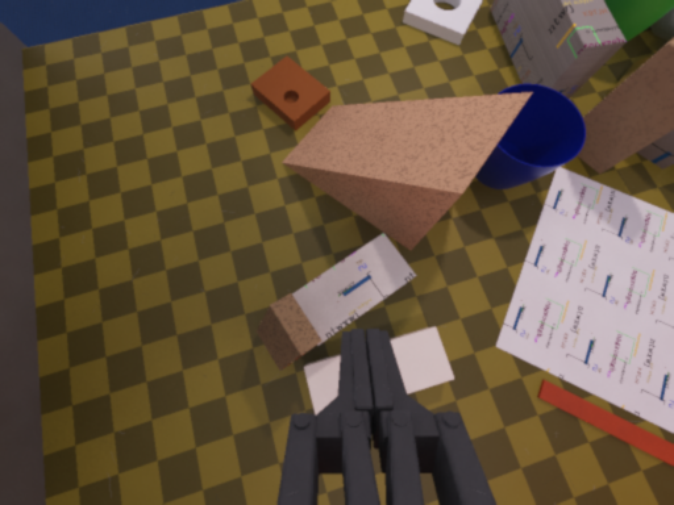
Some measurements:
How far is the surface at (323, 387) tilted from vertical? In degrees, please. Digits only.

90

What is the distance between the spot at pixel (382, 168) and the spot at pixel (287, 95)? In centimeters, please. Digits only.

17.8

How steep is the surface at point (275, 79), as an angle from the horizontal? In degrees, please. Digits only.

0

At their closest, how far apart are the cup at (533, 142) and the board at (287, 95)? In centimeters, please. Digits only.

16.1

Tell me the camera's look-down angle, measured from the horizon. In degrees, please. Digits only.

75

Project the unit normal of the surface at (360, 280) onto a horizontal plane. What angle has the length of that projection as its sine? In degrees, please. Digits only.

0

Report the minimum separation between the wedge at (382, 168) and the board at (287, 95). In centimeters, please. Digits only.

0.5

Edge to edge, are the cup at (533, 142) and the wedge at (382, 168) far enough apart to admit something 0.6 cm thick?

yes

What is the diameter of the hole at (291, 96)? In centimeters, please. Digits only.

1.7

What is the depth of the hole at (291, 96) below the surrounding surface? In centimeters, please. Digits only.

0.9

